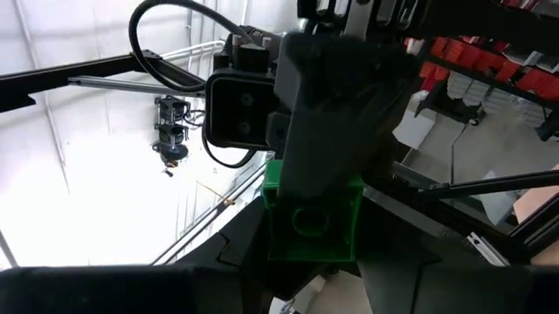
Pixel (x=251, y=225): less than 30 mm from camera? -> No
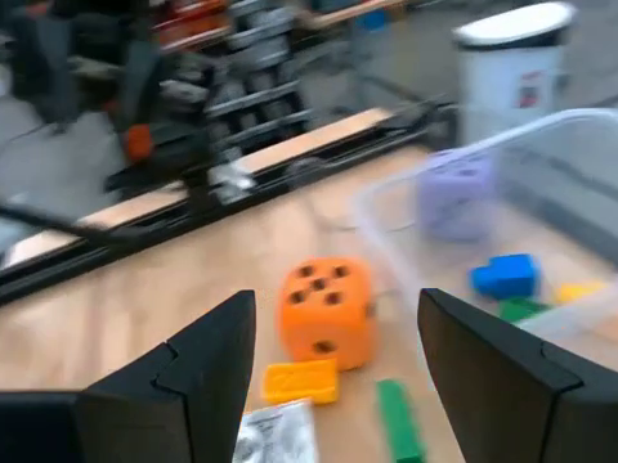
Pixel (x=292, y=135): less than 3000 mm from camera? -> Yes
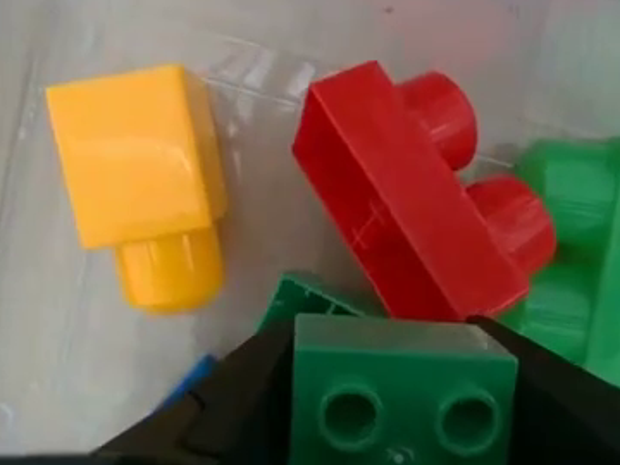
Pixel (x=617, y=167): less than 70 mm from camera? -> No
